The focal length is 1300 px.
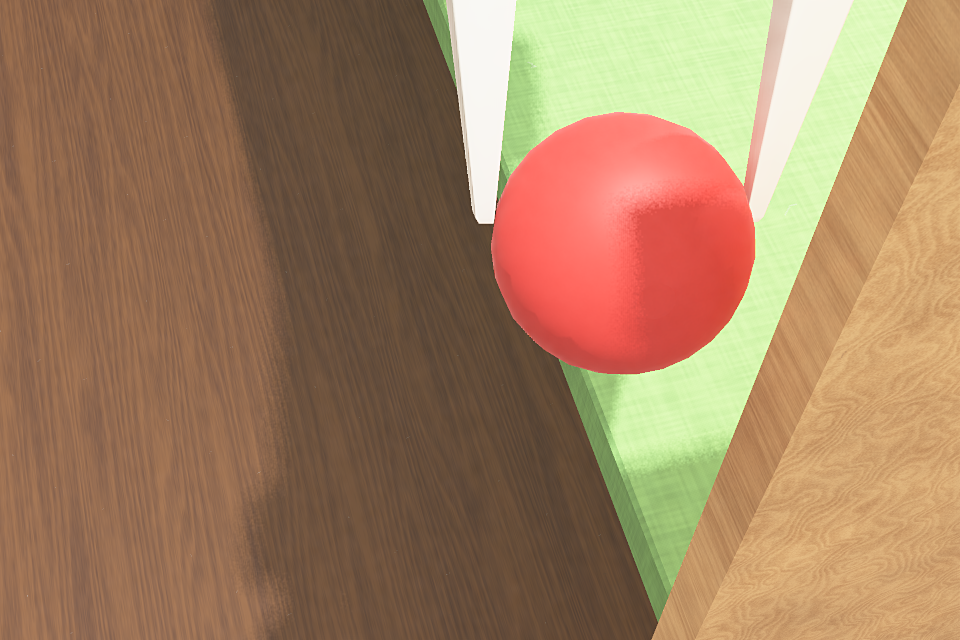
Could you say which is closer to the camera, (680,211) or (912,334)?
(912,334)

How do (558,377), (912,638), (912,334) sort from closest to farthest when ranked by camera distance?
(912,334)
(912,638)
(558,377)

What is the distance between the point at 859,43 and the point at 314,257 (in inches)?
43.59

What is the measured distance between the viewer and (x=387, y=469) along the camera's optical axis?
4.972 feet

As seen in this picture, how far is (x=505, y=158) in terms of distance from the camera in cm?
60.3

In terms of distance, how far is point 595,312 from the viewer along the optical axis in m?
0.325

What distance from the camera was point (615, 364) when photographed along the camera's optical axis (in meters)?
0.338

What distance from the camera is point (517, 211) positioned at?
1.092ft

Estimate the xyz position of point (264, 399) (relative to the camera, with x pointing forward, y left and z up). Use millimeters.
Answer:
(1562, 258, -95)

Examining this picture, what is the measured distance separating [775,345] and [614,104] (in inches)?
12.95

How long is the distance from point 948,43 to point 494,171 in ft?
0.460

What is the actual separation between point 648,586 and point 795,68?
9.66 inches

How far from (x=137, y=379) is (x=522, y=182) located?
4.302ft

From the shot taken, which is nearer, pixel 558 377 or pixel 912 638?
pixel 912 638

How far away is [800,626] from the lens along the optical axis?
45.4 cm

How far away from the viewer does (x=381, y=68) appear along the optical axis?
1.876m

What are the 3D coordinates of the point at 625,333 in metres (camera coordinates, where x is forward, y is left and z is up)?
(0.328, -0.037, -0.003)

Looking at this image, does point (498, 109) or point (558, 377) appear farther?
point (558, 377)

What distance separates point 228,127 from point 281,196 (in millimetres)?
147

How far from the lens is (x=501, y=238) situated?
0.339 metres

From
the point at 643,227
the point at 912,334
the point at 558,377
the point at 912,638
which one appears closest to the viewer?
the point at 912,334

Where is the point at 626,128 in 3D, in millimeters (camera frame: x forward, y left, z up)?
(330, -37, 49)

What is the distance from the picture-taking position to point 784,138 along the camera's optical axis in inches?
13.59
